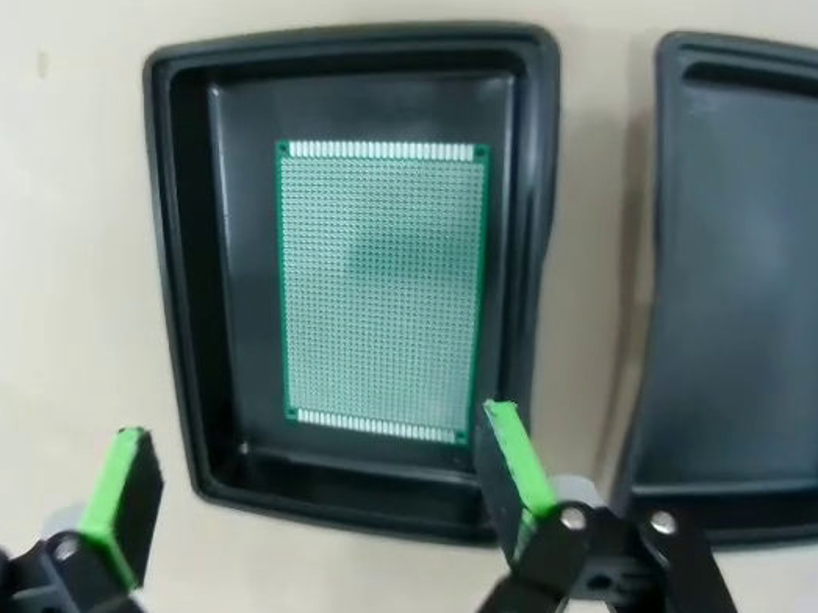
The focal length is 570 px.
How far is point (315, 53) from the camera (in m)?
0.168
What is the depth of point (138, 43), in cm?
21.4
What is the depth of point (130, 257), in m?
0.244
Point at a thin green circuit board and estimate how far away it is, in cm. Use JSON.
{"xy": [380, 218], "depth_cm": 20.6}
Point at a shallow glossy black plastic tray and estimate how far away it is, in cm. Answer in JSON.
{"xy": [739, 424], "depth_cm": 18.6}
